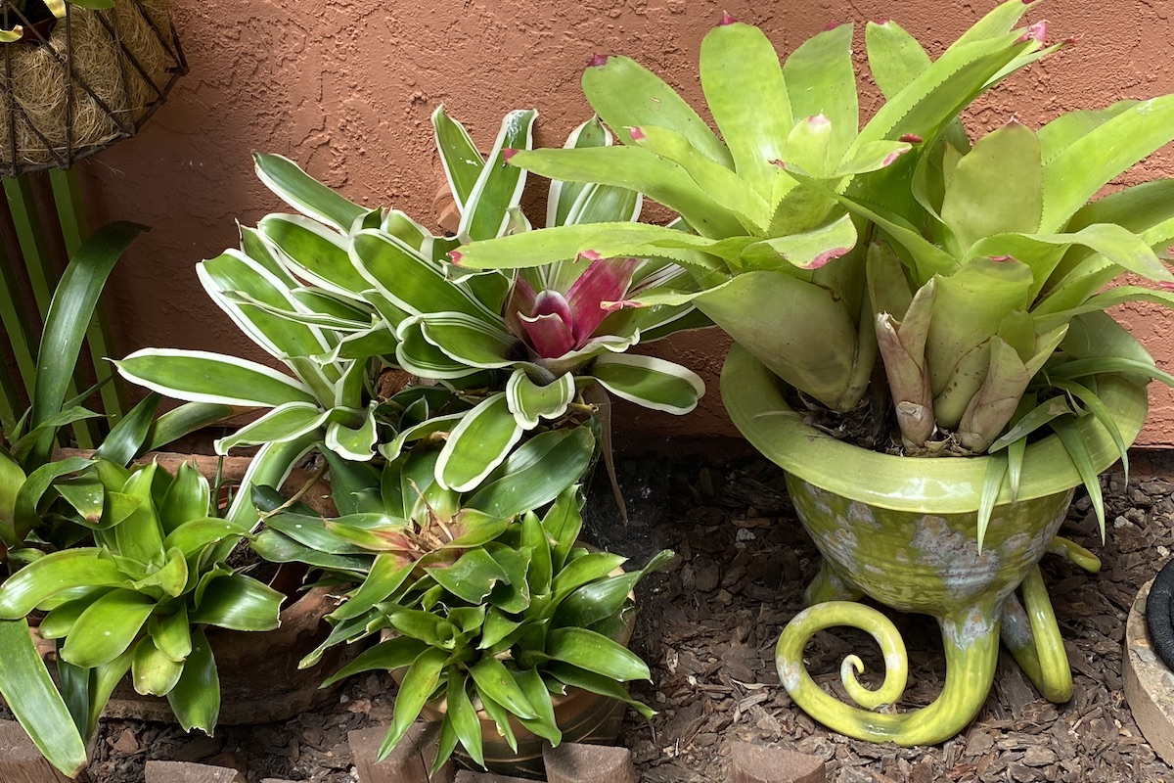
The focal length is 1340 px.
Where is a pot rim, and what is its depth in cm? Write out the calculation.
Position in the image: (911, 473)
Edge pixels: (742, 435), (1111, 463)
Size in pixels = √((1111 − 742)² + (463 − 435)²) = 370 px
Physical size ≈ 28.6 cm
Distance = focal length × physical size / size in pixels = 1340 × 28.6 / 370 = 103.6 cm
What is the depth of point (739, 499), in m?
1.420
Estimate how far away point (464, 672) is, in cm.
104.0
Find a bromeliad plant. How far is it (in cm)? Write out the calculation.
Position in the image: (423, 324)
Edge pixels: (122, 362), (691, 305)
Size in pixels = √((691 − 122)² + (362 − 305)²) = 572 px
Physical size ≈ 49.3 cm
Distance = focal length × physical size / size in pixels = 1340 × 49.3 / 572 = 115.5 cm
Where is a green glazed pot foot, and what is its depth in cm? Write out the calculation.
Position in the image: (887, 725)
Edge pixels: (780, 671), (993, 674)
Size in pixels = √((993 − 780)² + (674 − 671)²) = 213 px
Physical size ≈ 18.1 cm
Distance = focal length × physical size / size in pixels = 1340 × 18.1 / 213 = 113.9 cm
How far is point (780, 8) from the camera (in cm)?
121.4
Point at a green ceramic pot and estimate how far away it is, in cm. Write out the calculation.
Position in the image: (923, 557)
Edge pixels: (722, 398), (1070, 676)
Size in pixels = √((1070 − 722)² + (676 − 398)²) = 445 px
Physical size ≈ 36.1 cm
Distance = focal length × physical size / size in pixels = 1340 × 36.1 / 445 = 108.7 cm
